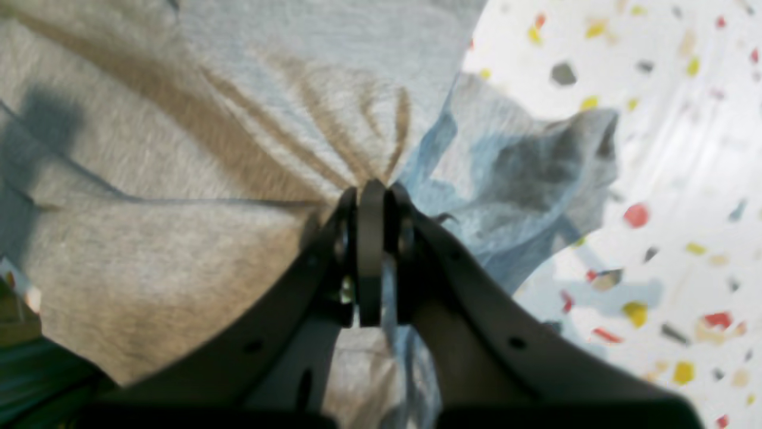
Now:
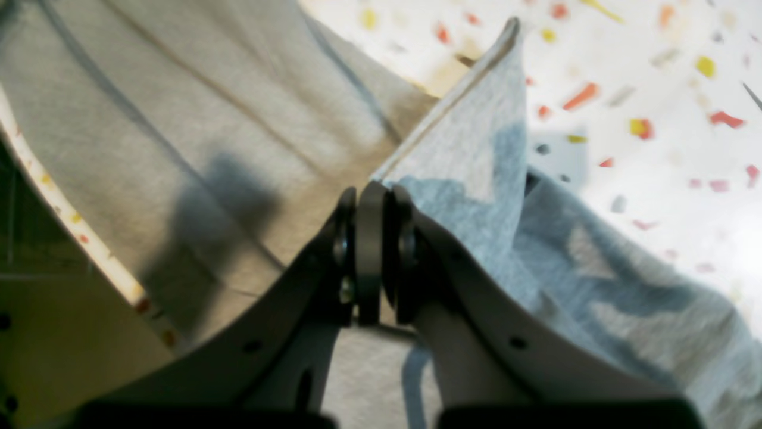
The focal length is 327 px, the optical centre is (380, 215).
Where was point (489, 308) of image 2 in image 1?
on the gripper
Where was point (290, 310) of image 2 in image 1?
on the gripper
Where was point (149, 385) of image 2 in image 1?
on the gripper
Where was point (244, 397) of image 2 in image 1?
on the gripper
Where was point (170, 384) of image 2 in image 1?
on the gripper
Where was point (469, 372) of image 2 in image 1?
on the gripper
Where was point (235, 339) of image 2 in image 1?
on the gripper
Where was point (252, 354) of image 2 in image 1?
on the gripper
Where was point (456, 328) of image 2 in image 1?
on the gripper
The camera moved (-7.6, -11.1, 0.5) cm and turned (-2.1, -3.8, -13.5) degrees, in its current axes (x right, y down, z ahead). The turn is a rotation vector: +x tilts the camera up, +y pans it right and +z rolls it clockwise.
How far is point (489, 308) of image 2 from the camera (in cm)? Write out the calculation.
Match in image 1: it moves with the camera, so can't triangulate
Estimated depth ~ 6.5 cm
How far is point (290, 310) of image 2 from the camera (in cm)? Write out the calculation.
Match in image 1: it moves with the camera, so can't triangulate
Estimated depth ~ 6.6 cm
